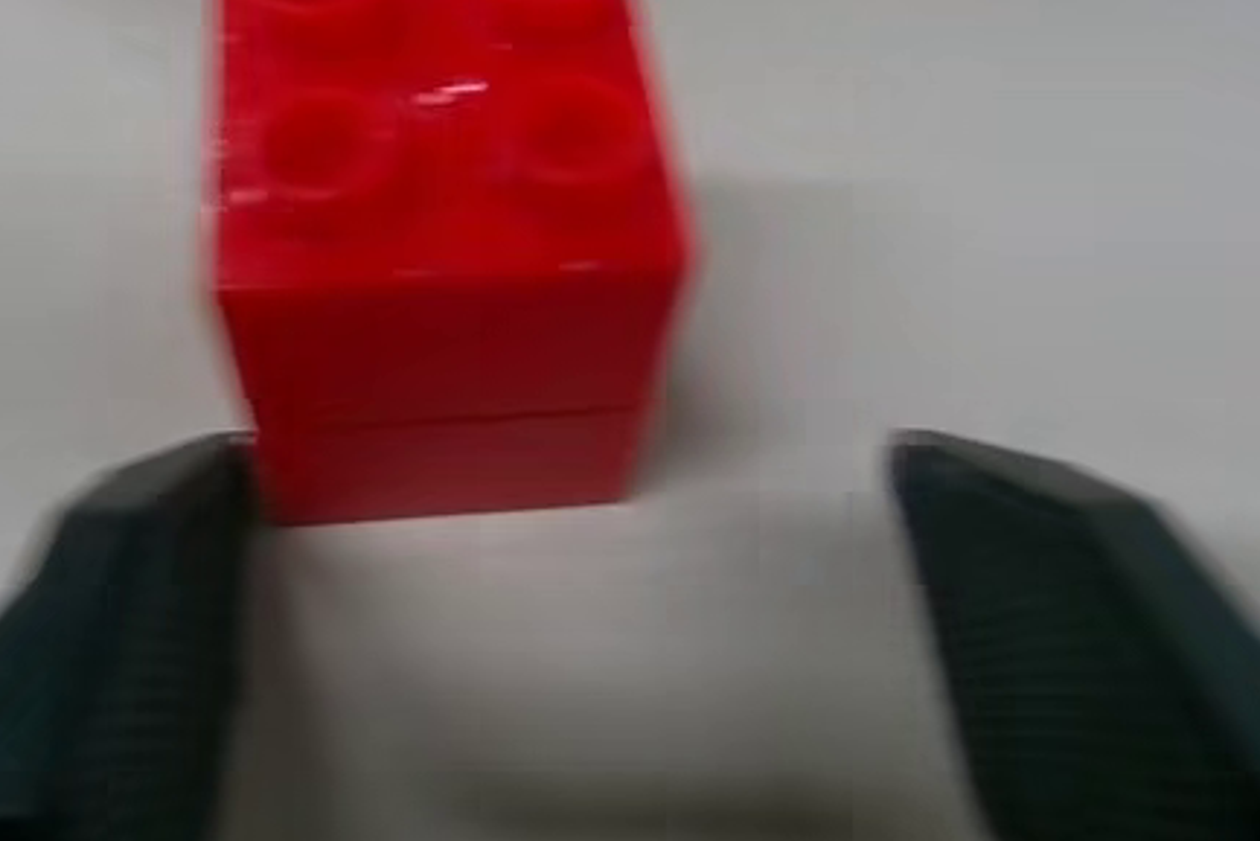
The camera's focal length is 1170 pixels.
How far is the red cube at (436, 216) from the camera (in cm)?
8.0
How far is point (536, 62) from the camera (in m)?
0.085
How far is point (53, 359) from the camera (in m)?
0.104
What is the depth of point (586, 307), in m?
0.080
